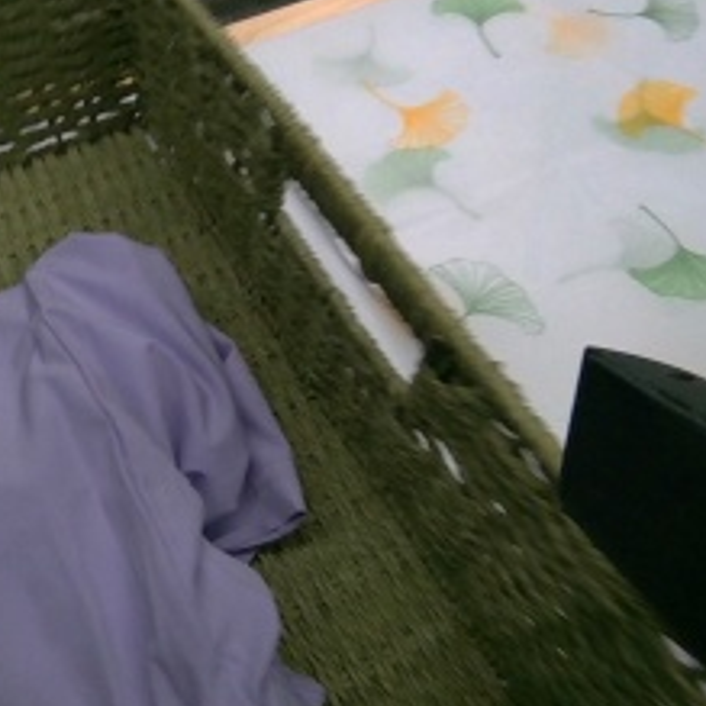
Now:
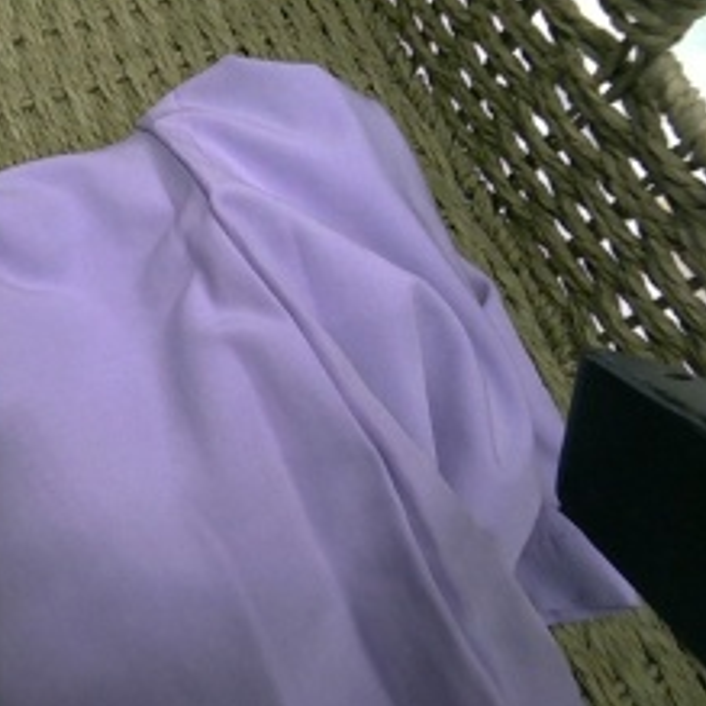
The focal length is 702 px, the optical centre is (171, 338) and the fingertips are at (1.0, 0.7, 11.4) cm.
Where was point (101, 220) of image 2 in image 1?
out of view
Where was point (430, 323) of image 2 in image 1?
[162, 363]
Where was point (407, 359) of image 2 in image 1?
[145, 382]
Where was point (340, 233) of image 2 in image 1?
[120, 321]
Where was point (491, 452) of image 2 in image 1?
[203, 430]
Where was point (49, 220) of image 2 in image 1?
out of view
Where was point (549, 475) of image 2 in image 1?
[264, 443]
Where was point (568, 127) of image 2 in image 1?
[264, 251]
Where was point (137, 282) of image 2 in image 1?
[11, 358]
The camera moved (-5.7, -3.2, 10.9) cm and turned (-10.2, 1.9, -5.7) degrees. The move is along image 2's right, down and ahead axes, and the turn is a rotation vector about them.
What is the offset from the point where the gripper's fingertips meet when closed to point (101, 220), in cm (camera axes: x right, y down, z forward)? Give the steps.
Match in image 1: out of view, so can't triangulate
Depth by eye ≈ 13.8 cm
Right of the camera = (x - centre x) × depth / focal length = (101 - 171) × 13.8 / 702 = -1.4 cm
Down from the camera = (y - centre y) × depth / focal length = (220 - 338) × 13.8 / 702 = -2.3 cm
Offset = (right, down, depth) - fingertips = (-1.4, -2.3, 13.8) - (1.0, 0.7, 11.4) = (-2.4, -3.0, 2.4) cm
Would the fingertips close on that exact spot? no
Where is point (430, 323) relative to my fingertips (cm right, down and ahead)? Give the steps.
Match in image 1: (162, 363)
Lens distortion: small
Corrected for the turn = (162, 363) rotated by (10.2, -1.9, 5.7) degrees = (142, 235)
Parallax in x = 142 - 430 = -288 px
Pixels from centre = 142 - 171 = -29 px
Depth = (focal length × move right - pixels from centre × move ahead) / parallax = (702 × (-5.7) - (-29) × 10.9) / (-288) = (-4001.4 - (-316.1)) / (-288) = -3685.3 / (-288) = 12.8 cm
Right of the camera = (x - centre x) × depth / focal length = (430 - 171) × 12.8 / 702 = 4.7 cm
Down from the camera = (y - centre y) × depth / focal length = (323 - 338) × 12.8 / 702 = -0.3 cm
Offset = (right, down, depth) - fingertips = (4.7, -0.3, 12.8) - (1.0, 0.7, 11.4) = (3.7, -1.0, 1.4) cm
Would the fingertips close on that exact spot? no
